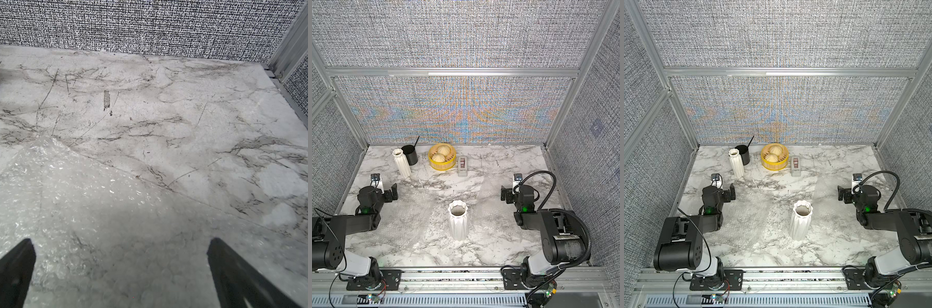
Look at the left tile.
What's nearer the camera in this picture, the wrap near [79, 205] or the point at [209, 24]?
wrap near [79, 205]
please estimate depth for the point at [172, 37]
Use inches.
13.9
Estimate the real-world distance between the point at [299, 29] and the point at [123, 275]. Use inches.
18.1
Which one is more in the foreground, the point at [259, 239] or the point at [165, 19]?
point at [259, 239]
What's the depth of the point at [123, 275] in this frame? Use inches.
5.6
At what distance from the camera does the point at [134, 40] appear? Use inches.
13.8
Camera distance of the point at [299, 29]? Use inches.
14.2
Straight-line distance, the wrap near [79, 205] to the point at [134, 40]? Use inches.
12.6
